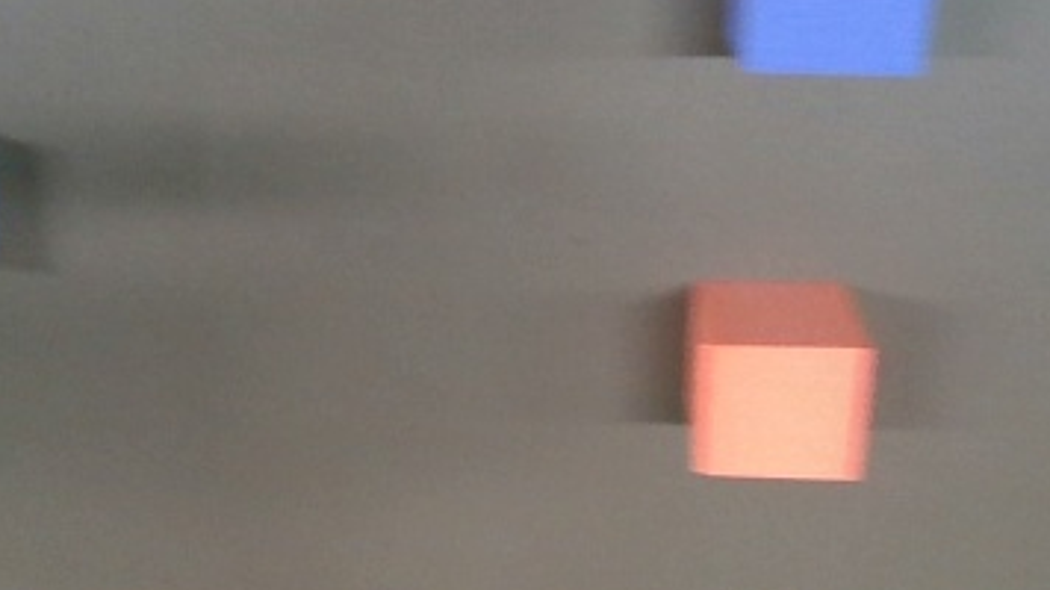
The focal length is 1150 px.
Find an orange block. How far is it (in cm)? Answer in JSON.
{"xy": [786, 358], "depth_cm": 43.4}
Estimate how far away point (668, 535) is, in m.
0.54
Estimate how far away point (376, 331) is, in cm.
51.5
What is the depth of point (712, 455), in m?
0.45
